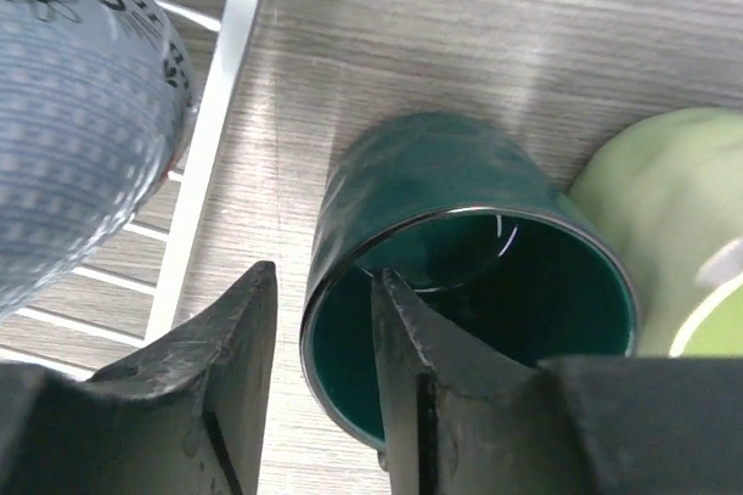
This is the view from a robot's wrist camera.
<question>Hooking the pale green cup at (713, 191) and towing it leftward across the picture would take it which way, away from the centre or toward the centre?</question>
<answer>toward the centre</answer>
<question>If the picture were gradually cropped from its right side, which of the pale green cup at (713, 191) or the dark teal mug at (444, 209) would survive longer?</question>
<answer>the dark teal mug</answer>
